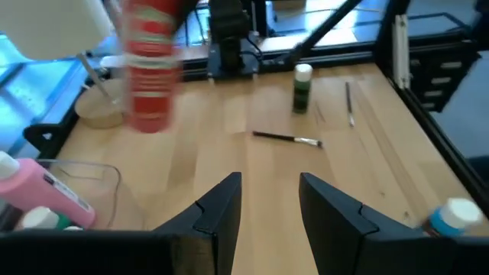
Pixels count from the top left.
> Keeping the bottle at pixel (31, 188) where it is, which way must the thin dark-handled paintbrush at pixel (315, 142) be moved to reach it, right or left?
Left
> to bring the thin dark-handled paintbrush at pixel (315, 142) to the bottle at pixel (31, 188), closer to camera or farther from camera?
Closer
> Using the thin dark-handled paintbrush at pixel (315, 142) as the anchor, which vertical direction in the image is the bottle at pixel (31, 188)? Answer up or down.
Down
